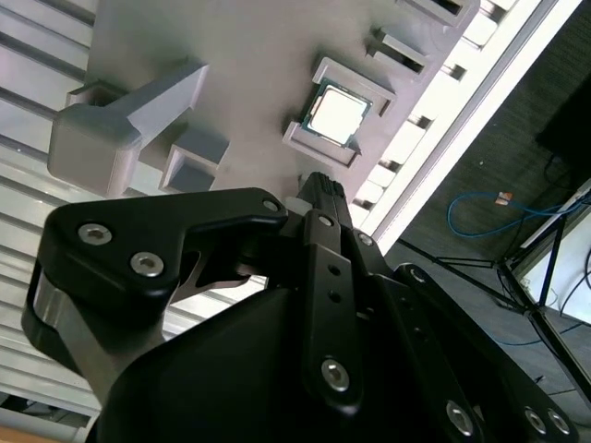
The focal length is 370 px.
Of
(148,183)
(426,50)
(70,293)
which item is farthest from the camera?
(148,183)

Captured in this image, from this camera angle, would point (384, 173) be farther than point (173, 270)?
Yes

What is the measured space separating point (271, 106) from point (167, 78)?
3.20 inches

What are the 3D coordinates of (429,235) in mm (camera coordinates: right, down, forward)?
(504, 62, 1360)

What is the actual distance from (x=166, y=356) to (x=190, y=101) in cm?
22.9

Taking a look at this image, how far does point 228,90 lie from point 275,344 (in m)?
0.222

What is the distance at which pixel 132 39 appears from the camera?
9.55 inches

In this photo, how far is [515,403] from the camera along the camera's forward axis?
80mm

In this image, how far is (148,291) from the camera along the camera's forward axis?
2.74 inches

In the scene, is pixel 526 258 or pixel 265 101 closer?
pixel 265 101

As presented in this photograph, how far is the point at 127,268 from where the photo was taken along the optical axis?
72 mm

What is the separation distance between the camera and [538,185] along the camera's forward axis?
4.011 feet

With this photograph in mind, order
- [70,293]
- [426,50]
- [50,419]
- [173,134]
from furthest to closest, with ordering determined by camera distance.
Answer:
1. [50,419]
2. [173,134]
3. [426,50]
4. [70,293]

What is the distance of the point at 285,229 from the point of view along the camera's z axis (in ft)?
0.388

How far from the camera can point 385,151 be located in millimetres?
282

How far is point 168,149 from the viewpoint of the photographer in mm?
285

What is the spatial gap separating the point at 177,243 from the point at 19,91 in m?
0.277

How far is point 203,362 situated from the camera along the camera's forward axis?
0.063m

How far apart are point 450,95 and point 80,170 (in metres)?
0.239

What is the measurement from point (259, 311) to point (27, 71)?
29.0cm

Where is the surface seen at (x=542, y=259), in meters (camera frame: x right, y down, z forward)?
(0.825, 0.135, 1.204)

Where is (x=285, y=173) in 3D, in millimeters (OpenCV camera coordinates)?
(-7, -37, 289)

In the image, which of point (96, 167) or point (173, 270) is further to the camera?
point (96, 167)
